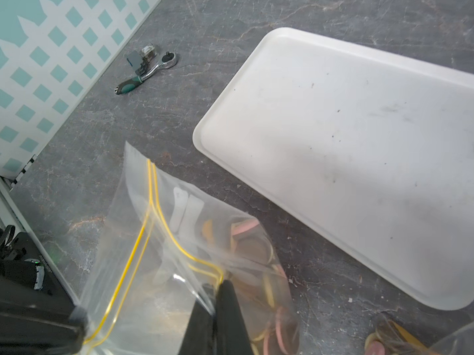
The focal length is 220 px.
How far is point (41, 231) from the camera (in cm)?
43.0
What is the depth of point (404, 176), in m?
0.278
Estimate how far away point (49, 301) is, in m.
0.107
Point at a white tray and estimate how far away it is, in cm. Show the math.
Location: (389, 145)
Endpoints: (323, 236), (412, 59)
Span in the image = √((412 − 323)² + (236 − 59)²) = 198 px
Real span ≈ 27.7 cm
Depth = focal length × real span / span in the image = 220 × 27.7 / 198 = 30.8 cm
